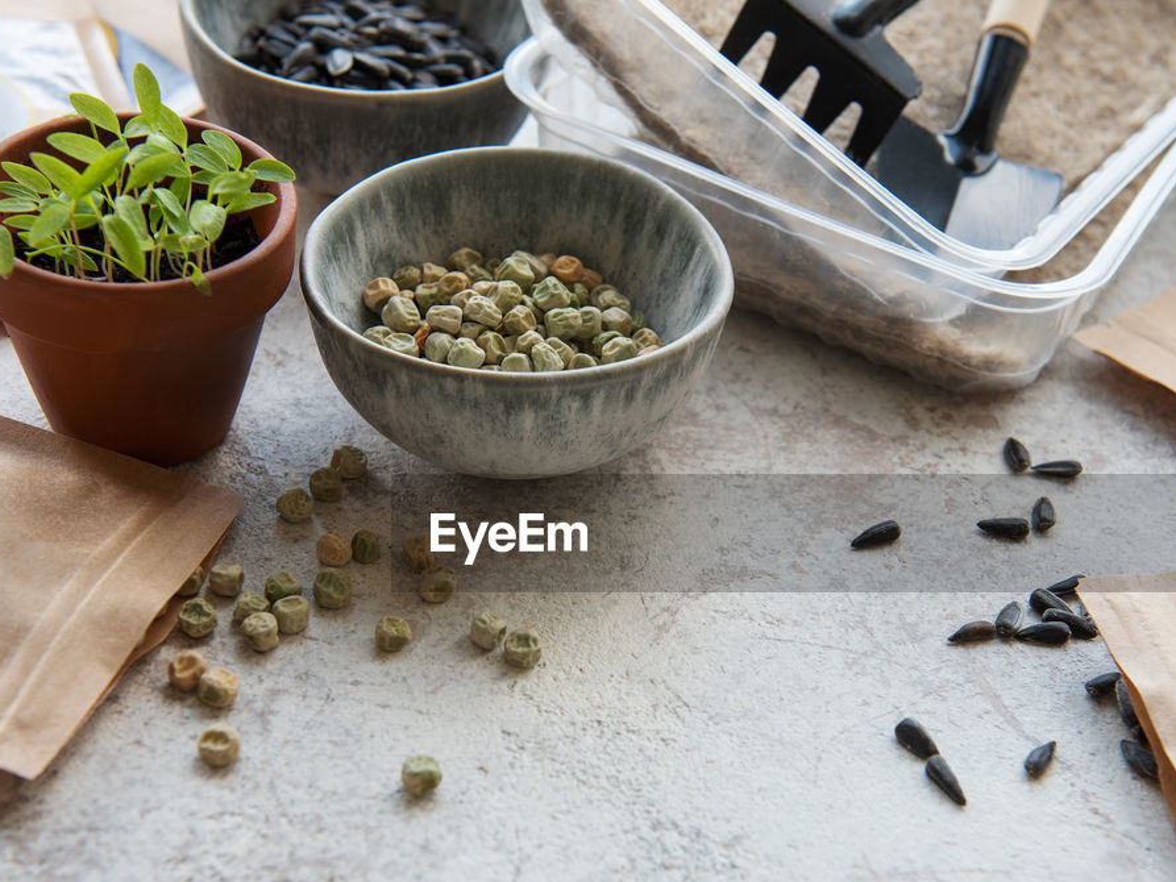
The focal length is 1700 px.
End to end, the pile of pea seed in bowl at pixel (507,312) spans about 8cm.
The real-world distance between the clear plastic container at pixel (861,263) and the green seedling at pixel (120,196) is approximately 21cm.
